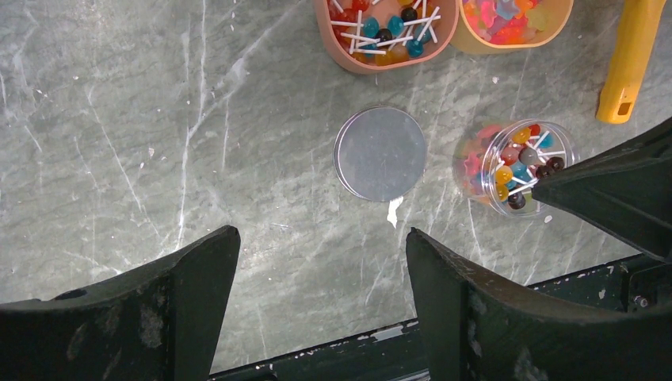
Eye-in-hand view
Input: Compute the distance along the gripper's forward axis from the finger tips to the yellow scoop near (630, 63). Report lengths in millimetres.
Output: Approximately 210 millimetres.
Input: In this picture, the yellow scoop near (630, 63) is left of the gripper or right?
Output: For the yellow scoop near (630, 63), it's right.
